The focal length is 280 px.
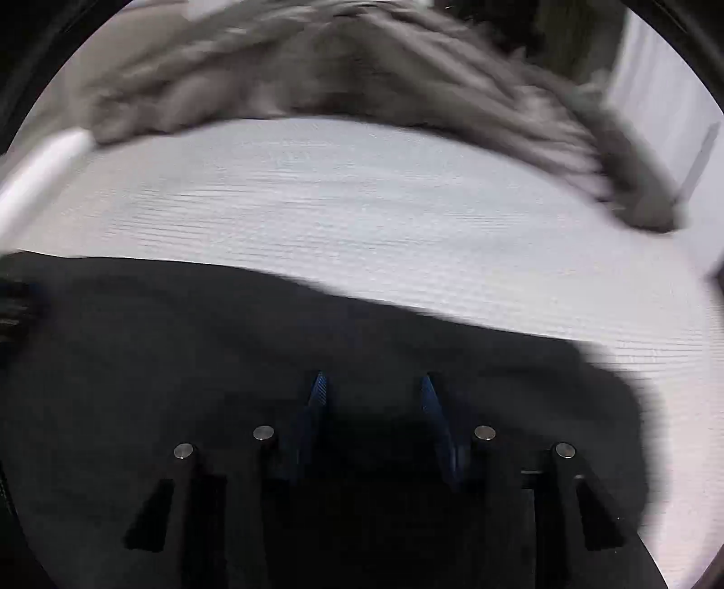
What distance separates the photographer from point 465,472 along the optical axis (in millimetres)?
63

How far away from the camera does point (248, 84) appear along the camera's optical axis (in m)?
0.360

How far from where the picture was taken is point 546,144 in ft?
1.229

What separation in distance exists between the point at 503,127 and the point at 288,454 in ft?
1.759

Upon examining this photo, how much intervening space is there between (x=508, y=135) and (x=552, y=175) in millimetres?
123

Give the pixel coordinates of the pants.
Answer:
(180,327)

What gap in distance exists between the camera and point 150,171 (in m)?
0.298

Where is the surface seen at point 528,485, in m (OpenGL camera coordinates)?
(0.046, -0.052, -0.057)

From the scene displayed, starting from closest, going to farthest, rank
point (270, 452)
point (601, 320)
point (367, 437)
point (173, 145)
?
point (270, 452), point (367, 437), point (601, 320), point (173, 145)

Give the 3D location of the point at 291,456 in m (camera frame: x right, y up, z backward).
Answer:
(-0.023, -0.045, -0.070)

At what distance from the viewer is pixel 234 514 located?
0.046 m

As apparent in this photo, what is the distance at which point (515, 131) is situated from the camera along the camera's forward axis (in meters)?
0.370

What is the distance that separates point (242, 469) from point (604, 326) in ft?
0.931

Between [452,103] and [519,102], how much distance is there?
0.432ft

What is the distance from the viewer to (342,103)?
436 millimetres

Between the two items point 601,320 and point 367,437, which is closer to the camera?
point 367,437

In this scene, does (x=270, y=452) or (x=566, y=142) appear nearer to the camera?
(x=270, y=452)

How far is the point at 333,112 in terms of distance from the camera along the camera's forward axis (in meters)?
0.455
